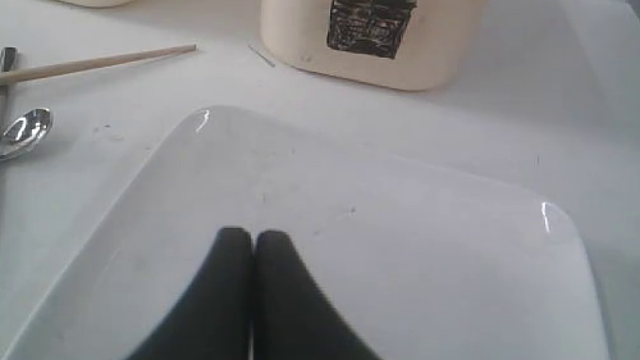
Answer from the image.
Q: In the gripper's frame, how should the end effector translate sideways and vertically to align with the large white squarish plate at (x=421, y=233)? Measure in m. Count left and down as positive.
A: [-0.10, 0.12]
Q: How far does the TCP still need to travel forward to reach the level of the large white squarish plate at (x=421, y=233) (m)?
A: 0.21
